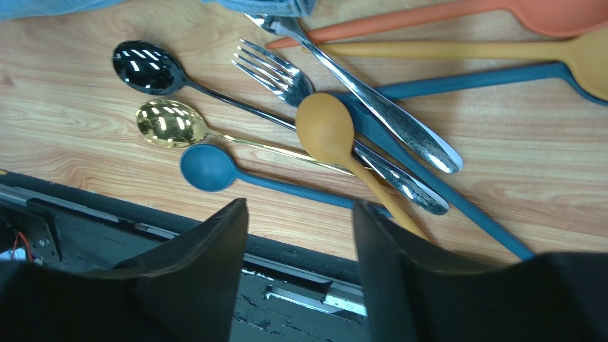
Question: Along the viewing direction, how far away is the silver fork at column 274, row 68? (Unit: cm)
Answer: about 20.1 cm

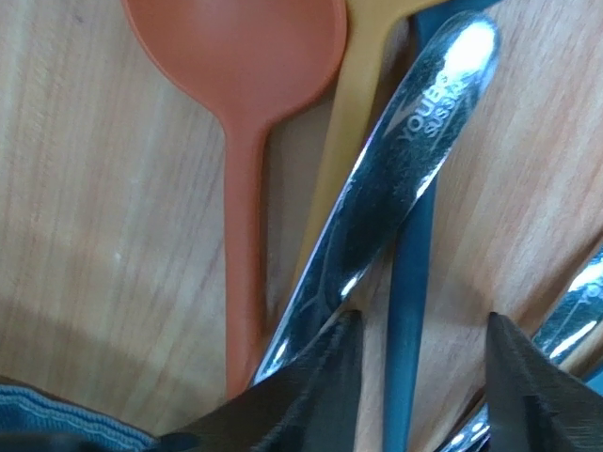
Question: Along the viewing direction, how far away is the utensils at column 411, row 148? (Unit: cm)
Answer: about 12.2 cm

